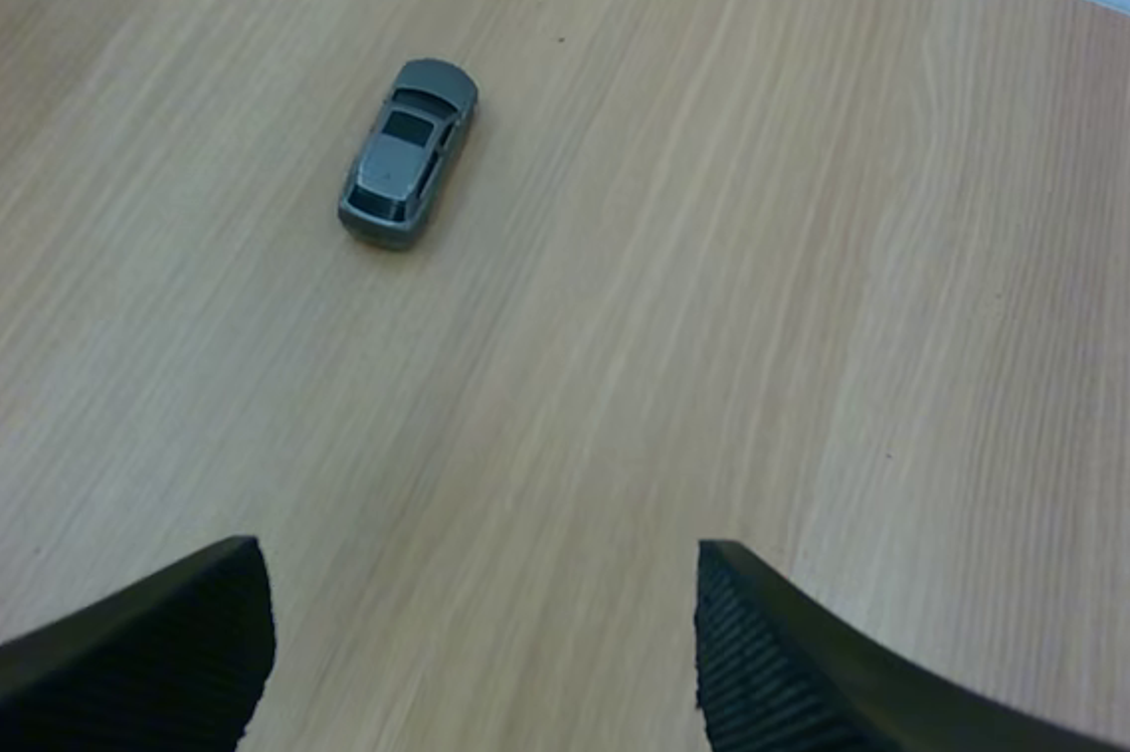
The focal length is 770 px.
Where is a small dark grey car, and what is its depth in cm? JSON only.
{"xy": [408, 154], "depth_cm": 23.1}
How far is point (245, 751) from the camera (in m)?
0.190
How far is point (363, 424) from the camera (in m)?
0.222
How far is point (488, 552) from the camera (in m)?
0.213
